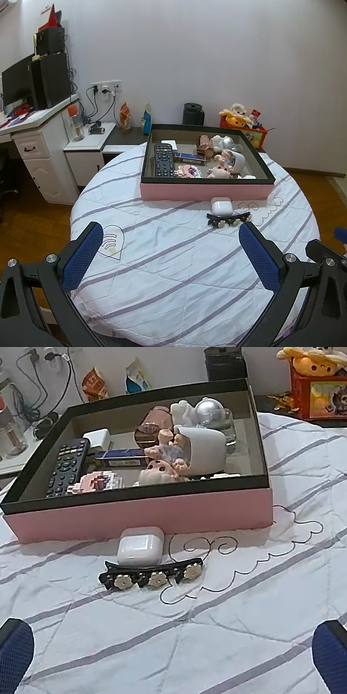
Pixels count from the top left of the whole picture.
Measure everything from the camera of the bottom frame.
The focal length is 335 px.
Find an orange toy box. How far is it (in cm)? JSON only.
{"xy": [340, 393], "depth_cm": 89.8}
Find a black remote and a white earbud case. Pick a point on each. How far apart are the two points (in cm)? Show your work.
Black remote: pixel (67, 468), depth: about 39.8 cm
White earbud case: pixel (141, 545), depth: about 30.0 cm
Difference in the image plane: about 13.6 cm
Depth difference = 39.8 - 30.0 = 9.8 cm
Distance = sqrt(difference in the image plane^2 + depth difference^2) = sqrt(13.6^2 + 9.8^2) = 16.8 cm
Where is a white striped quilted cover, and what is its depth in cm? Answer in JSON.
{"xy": [177, 645], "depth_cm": 23.9}
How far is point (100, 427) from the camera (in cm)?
49.6
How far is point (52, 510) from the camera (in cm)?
32.2
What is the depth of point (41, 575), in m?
0.319
